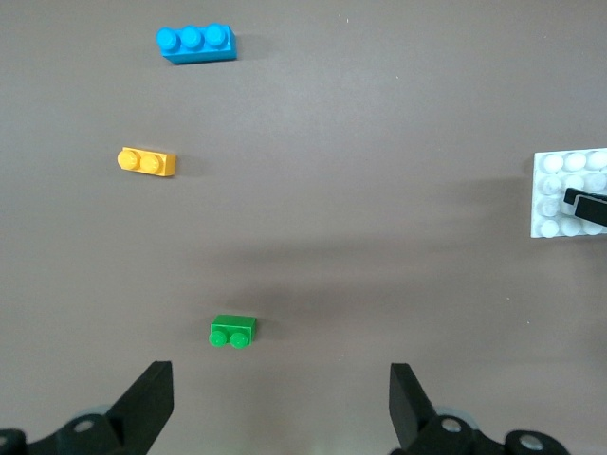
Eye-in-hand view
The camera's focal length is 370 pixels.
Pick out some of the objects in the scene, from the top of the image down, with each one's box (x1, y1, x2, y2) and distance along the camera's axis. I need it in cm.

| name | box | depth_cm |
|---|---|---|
| blue toy brick | [156, 24, 237, 64] | 46.9 |
| yellow toy brick | [118, 148, 176, 176] | 50.1 |
| green toy brick | [209, 315, 256, 349] | 55.4 |

